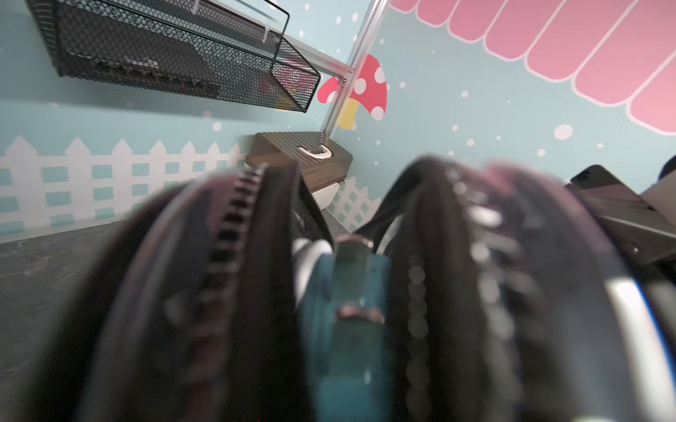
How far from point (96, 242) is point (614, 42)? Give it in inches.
42.5
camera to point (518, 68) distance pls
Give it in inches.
22.0
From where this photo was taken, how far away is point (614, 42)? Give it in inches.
18.5
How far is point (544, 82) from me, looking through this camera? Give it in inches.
21.2
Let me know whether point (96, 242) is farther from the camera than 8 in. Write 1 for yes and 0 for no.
1
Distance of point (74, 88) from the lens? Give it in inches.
14.8
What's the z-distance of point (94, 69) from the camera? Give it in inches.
10.0
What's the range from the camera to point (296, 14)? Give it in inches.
22.3
